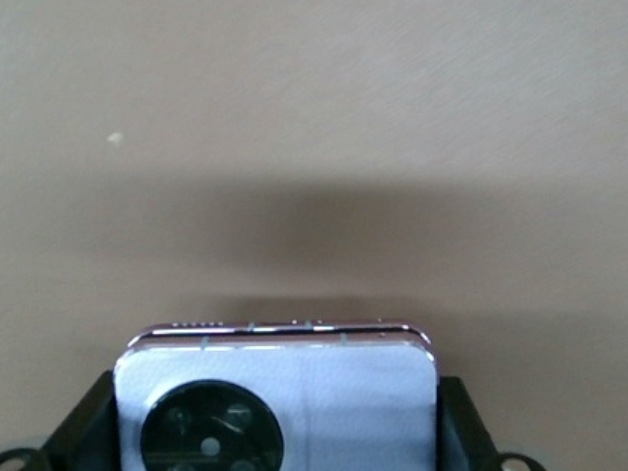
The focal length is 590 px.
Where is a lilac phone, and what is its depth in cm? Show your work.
Position in the image: (280, 438)
Endpoints: (119, 424), (435, 424)
Span in the image = 435 − 119 = 316 px
Real span ≈ 7.5 cm
Distance from the camera = focal length × real span ÷ span in the image = 590 × 7.5 ÷ 316 = 14.0 cm
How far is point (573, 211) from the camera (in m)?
0.189
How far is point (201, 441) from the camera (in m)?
0.135
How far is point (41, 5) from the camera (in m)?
0.205
